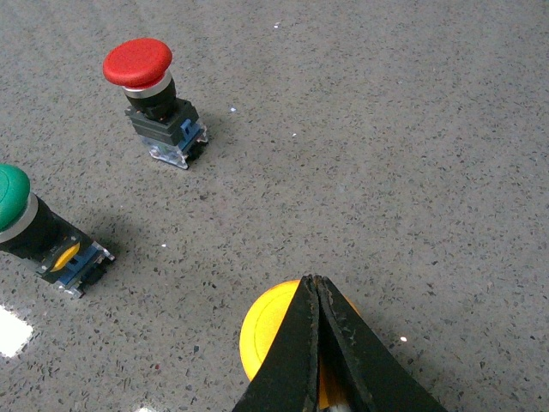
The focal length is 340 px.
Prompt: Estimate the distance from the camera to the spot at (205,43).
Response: around 31.1 centimetres

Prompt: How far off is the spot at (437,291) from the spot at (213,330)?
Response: around 11.6 centimetres

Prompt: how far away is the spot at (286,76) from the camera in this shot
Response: around 27.3 centimetres

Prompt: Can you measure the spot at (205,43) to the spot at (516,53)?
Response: around 25.6 centimetres

